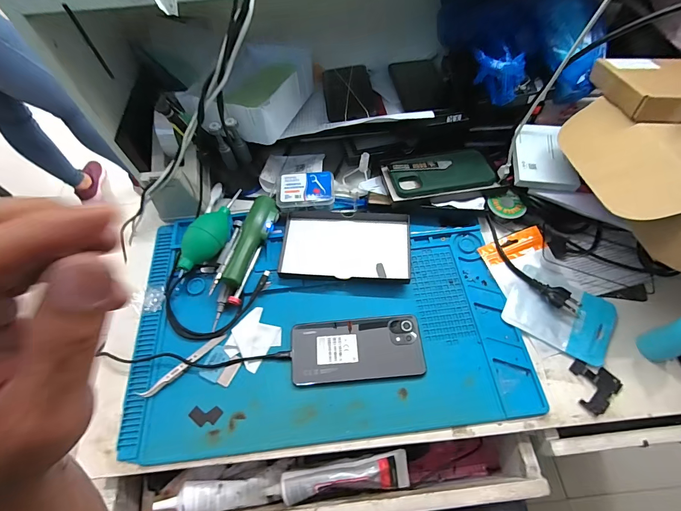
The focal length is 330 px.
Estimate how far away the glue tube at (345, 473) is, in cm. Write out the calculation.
Edges: (280, 488), (408, 468)
Physical span ≈ 14.8 cm
Span in the image = √((408 − 280)² + (488 − 468)²) = 130 px
Distance from the camera = focal length × physical span / span in the image = 330 × 14.8 / 130 = 37.6 cm
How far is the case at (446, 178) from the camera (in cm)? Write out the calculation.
Edges: (385, 183), (492, 167)
Physical span ≈ 16.2 cm
Span in the image = √((492 − 385)² + (183 − 167)²) = 108 px
Distance from the camera = focal length × physical span / span in the image = 330 × 16.2 / 108 = 49.5 cm
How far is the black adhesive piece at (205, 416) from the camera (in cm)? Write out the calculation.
Edges: (188, 414), (223, 414)
Physical span ≈ 3.9 cm
Span in the image = 223 − 188 = 35 px
Distance from the camera = focal length × physical span / span in the image = 330 × 3.9 / 35 = 36.8 cm
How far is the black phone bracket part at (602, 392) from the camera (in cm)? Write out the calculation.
Edges: (572, 363), (616, 395)
Physical span ≈ 6.2 cm
Span in the image = √((616 − 572)² + (395 − 363)²) = 54 px
Distance from the camera = focal length × physical span / span in the image = 330 × 6.2 / 54 = 37.9 cm
